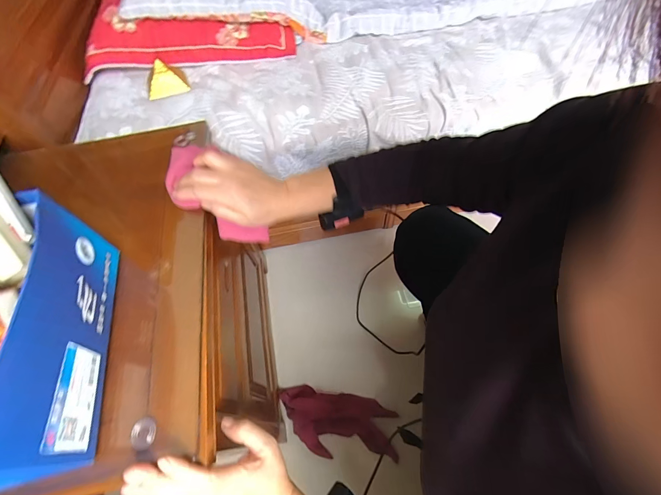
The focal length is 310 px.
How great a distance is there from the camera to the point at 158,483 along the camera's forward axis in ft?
0.873

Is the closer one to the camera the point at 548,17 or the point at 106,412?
the point at 106,412

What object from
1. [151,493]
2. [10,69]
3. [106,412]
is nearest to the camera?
[151,493]

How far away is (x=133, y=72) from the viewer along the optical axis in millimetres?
670

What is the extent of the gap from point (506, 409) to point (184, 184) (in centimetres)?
42.1

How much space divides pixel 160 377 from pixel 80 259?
0.225m

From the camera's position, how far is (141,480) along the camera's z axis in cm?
26.2

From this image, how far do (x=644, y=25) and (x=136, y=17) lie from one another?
105.2cm

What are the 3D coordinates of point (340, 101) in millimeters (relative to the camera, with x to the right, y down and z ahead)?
(21, -289, 614)

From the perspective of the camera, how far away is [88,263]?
319 mm

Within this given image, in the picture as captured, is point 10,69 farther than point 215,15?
No

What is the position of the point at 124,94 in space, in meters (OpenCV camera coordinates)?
(-0.419, -0.311, 0.630)

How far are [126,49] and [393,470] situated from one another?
106.2 cm

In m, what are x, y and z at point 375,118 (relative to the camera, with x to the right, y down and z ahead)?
(0.087, -0.250, 0.602)

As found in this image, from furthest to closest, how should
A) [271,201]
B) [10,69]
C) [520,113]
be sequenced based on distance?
[520,113] → [10,69] → [271,201]

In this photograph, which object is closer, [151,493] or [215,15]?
[151,493]

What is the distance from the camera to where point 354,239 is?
984 mm

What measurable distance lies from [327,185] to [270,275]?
0.569 metres

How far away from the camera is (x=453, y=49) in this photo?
0.691 meters

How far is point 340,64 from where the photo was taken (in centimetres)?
69.1

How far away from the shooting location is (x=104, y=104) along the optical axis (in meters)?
0.605

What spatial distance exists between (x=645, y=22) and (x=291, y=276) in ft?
3.299

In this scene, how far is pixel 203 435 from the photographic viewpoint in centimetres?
29.6
